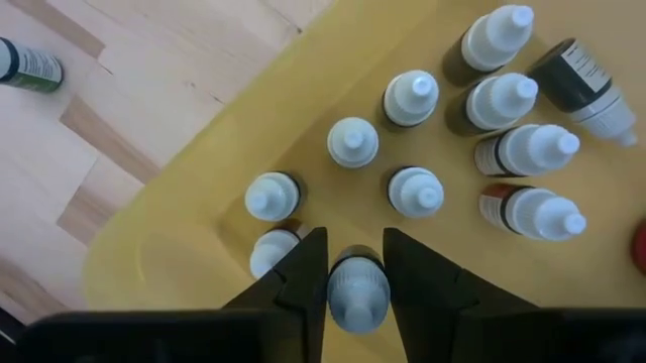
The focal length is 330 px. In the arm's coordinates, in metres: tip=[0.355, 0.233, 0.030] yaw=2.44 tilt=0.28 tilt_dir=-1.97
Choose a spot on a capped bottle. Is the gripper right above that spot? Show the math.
Capped bottle: at (358, 288)
Going straight down, the gripper lands at: (355, 238)
Gap right in the image ≈ 0.000 m
Gap up in the image ≈ -0.005 m
Image right, in the arm's axes = (cos(yaw), sin(yaw)) = (cos(2.44), sin(2.44)) = (-0.764, 0.645)
Image up, in the arm's axes = (-sin(yaw), cos(yaw)) = (-0.645, -0.764)
Move = gap right · image right + gap up · image up = 0.000 · (-0.764, 0.645) + (-0.005) · (-0.645, -0.764) = (0.003, 0.004) m
Target = tip + move = (0.355, 0.233) + (0.003, 0.004) = (0.358, 0.237) m
Length of the move = √(0.003² + 0.004²) = 0.005 m
Lined up (within 0.02 m)? 0.005 < 0.02, so yes
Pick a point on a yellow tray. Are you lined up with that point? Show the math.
Yellow tray: at (202, 218)
Going straight down, the gripper lands at: (355, 238)
Gap right in the image ≈ -0.073 m
Gap up in the image ≈ -0.002 m
Image right, in the arm's axes = (cos(yaw), sin(yaw)) = (cos(2.44), sin(2.44)) = (-0.764, 0.645)
Image up, in the arm's axes = (-sin(yaw), cos(yaw)) = (-0.645, -0.764)
Move = gap right · image right + gap up · image up = -0.073 · (-0.764, 0.645) + (-0.002) · (-0.645, -0.764) = (0.057, -0.046) m
Target = tip + move = (0.355, 0.233) + (0.057, -0.046) = (0.412, 0.187) m
Length of the move = √(0.057² + (-0.046)²) = 0.073 m
Lined up (within 0.02 m)? 0.073 ≥ 0.02, so no
